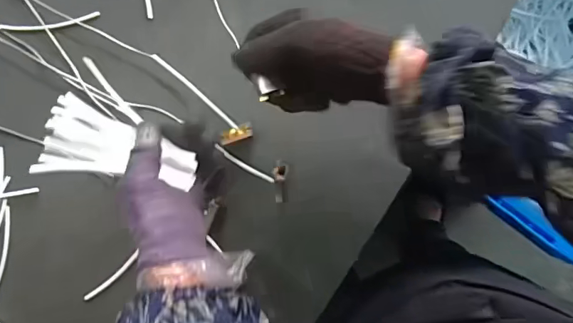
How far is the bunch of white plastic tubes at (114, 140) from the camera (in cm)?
40.8
